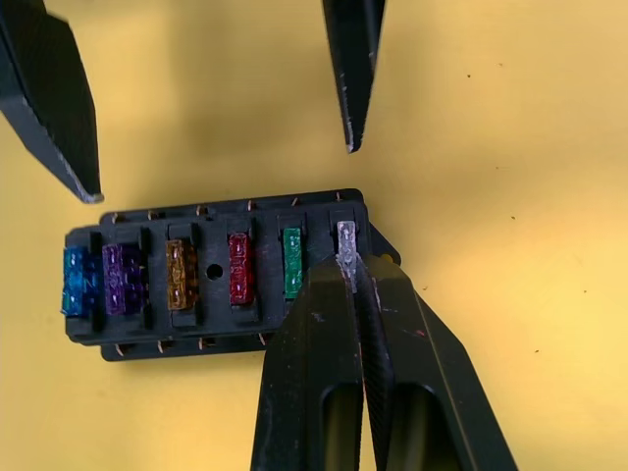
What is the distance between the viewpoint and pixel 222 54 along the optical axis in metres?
0.148

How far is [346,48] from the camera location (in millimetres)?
92

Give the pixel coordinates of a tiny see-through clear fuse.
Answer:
(347, 244)

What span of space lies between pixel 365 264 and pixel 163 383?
0.089 m

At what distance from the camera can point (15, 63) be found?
9.2cm

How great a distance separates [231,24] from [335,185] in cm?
7.8

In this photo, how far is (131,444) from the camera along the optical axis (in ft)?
0.430

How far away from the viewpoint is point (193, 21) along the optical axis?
15.1cm

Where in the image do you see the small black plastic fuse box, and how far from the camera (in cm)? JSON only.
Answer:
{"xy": [217, 274], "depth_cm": 12.5}

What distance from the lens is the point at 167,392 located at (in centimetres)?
13.3

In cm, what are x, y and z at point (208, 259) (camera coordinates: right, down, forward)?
(-3.4, 0.8, 12.1)

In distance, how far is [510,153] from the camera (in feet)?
0.442

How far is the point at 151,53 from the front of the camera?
15.0 cm

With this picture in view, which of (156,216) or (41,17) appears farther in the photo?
(156,216)

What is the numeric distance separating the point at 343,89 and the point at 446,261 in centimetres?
7.0

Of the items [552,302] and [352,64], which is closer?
[352,64]

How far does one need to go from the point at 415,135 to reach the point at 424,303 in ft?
0.263

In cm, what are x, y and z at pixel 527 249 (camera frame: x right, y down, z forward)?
(7.4, 0.6, 13.0)
